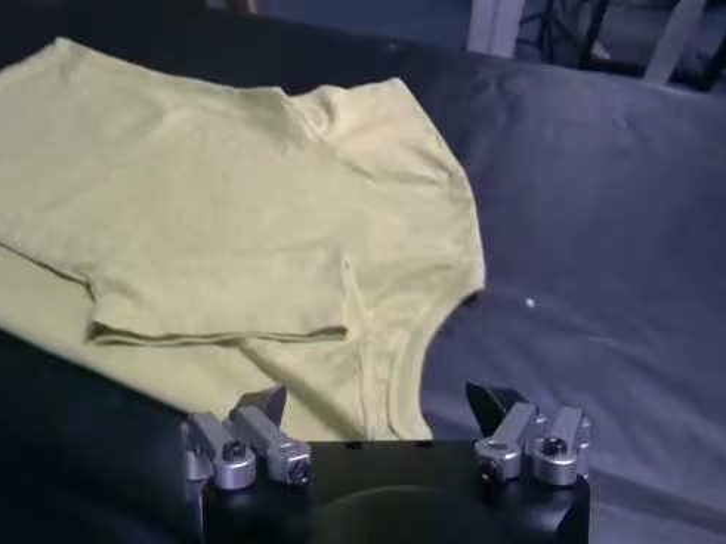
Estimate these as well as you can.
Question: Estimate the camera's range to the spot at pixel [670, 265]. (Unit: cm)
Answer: 37.7

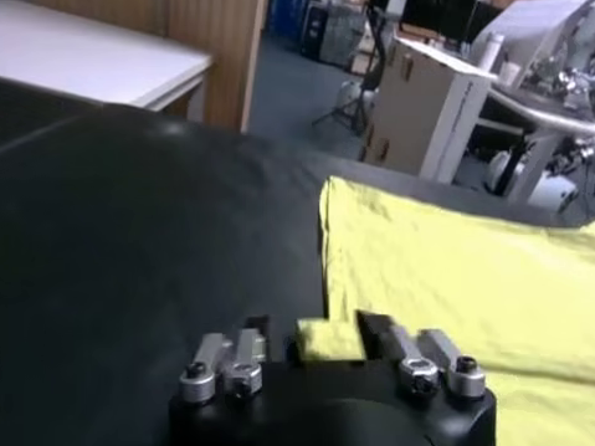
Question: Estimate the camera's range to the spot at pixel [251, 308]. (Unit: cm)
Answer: 29.7

